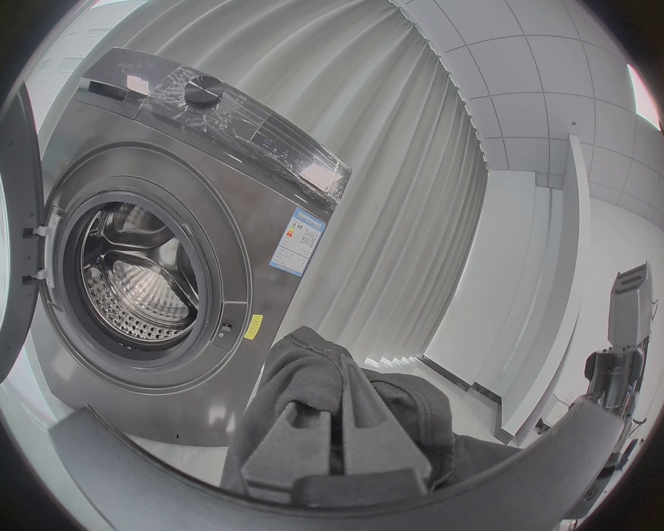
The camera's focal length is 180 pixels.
sensor-to-spot at <343, 304> distance: 1.039 m.
camera-nearest of the spot at <390, 259> and the spot at <447, 222>: The spot at <390, 259>.
3D dist the spot at <166, 293> to the spot at <431, 300>: 1.955 m.
the spot at <166, 293>/the spot at <431, 300> closer to camera: The spot at <166, 293>.
